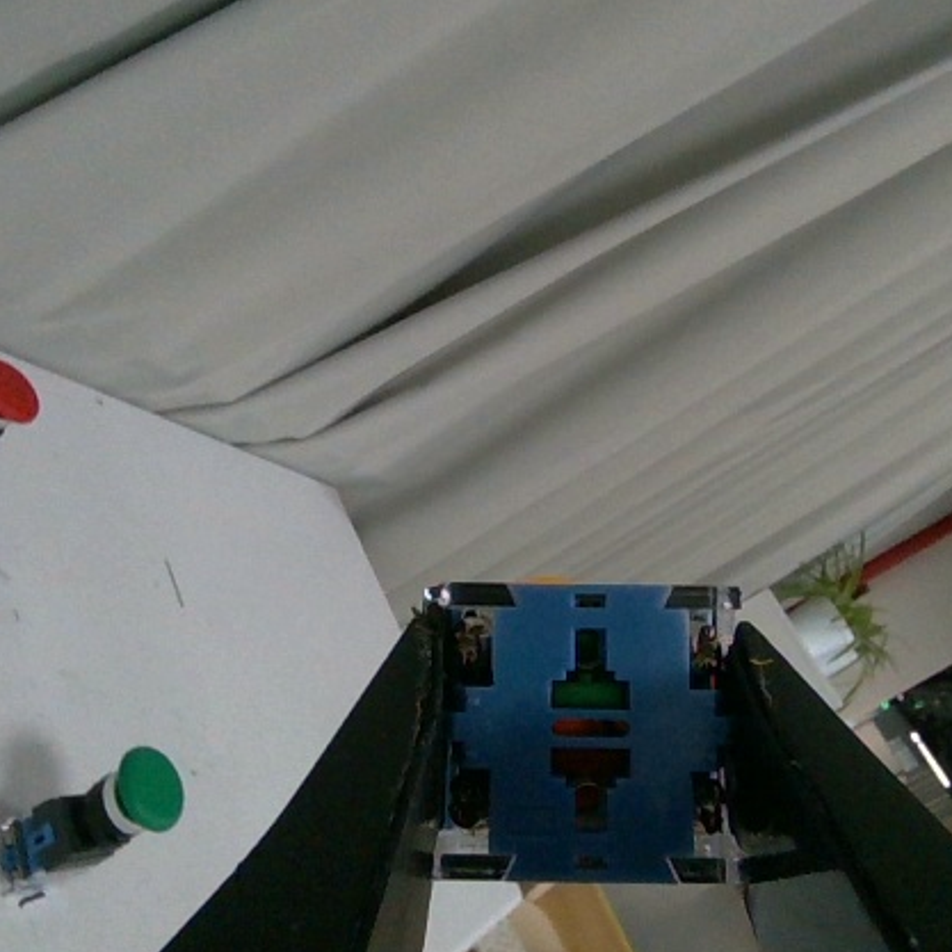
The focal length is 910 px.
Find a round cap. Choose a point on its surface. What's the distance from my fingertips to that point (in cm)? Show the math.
Where the fingertips would meet: at (569, 620), depth ~ 10.2 cm
Round cap: at (151, 791), depth ~ 40.7 cm
Forward = object depth - fingertip depth = 40.7 - 10.2 = 30.5 cm
Right of the fingertips ~ -16.1 cm
Down from the fingertips ~ 14.2 cm
Distance = sqrt(forward**2 + right**2 + down**2) = sqrt(30.5**2 + (-16.1)**2 + 14.2**2) = 37.3 cm
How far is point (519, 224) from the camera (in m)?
0.701
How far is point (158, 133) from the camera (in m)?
0.477
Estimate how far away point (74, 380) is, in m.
0.663
